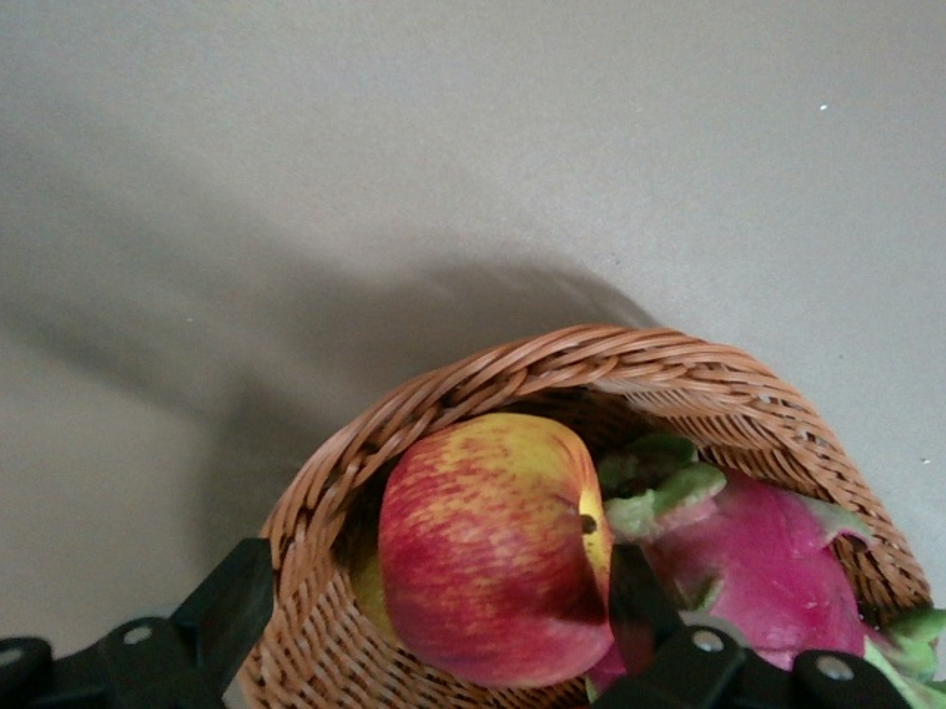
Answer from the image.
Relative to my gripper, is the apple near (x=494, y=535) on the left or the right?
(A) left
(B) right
B
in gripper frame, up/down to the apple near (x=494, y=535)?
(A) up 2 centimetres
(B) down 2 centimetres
A
